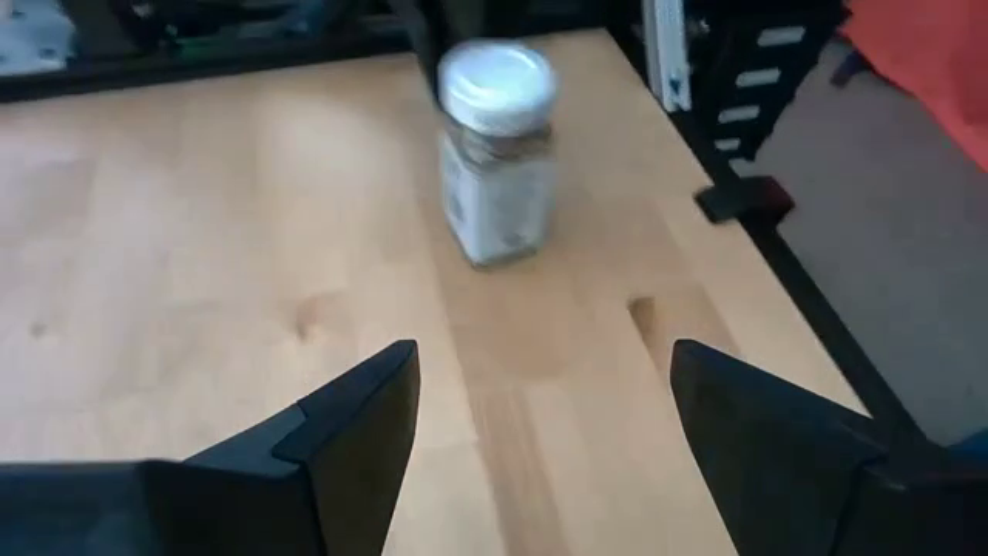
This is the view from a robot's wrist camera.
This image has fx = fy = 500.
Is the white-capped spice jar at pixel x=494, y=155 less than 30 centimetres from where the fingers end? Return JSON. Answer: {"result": true}
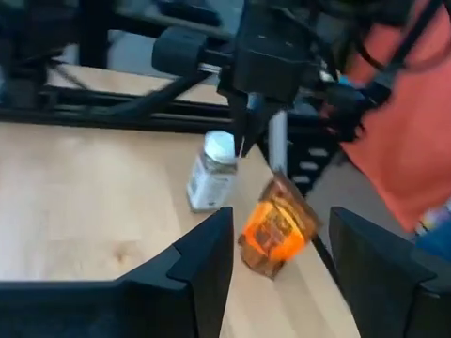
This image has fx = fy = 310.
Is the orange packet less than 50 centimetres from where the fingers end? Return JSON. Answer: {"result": true}
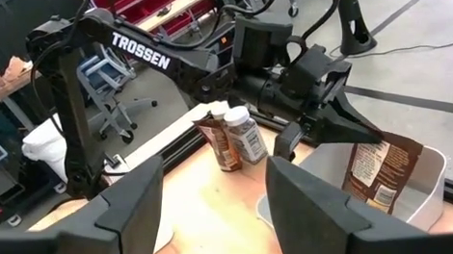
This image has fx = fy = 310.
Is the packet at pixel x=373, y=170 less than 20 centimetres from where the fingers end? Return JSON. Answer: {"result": false}
